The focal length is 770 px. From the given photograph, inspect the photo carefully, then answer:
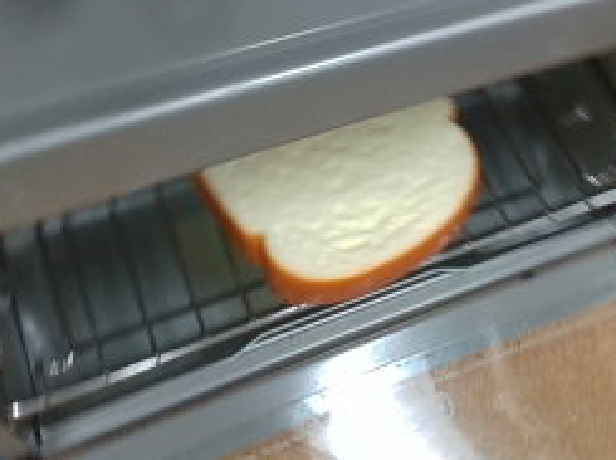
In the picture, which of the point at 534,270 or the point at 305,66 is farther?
the point at 534,270

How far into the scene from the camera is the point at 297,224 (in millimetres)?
276

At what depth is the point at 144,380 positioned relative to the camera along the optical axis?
321 millimetres

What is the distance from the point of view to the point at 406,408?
40.4 cm

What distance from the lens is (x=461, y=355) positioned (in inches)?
13.83

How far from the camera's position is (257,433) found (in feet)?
1.09

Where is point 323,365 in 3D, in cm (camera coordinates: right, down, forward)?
(0.7, 6.0, 34.1)

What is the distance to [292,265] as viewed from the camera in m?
0.27

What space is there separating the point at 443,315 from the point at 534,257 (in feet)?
0.16

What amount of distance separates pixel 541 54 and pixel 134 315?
0.17 metres

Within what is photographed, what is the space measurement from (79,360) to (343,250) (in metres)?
0.10

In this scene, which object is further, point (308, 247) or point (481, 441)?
point (481, 441)

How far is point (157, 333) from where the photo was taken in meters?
0.28

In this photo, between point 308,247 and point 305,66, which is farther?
point 308,247

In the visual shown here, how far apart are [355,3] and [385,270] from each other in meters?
0.11

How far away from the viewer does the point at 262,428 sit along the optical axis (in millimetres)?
334

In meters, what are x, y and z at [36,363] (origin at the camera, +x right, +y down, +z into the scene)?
(-0.097, 0.048, 0.282)

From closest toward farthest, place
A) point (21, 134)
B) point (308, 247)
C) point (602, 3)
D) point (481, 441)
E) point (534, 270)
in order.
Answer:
1. point (21, 134)
2. point (602, 3)
3. point (308, 247)
4. point (534, 270)
5. point (481, 441)

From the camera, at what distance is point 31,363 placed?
0.28 metres

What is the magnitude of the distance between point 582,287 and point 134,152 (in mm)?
246

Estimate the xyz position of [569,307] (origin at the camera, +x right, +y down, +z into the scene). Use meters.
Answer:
(0.124, 0.037, 0.362)

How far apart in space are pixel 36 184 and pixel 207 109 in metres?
0.04

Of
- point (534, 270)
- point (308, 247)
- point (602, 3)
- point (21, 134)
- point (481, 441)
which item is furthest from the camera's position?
point (481, 441)
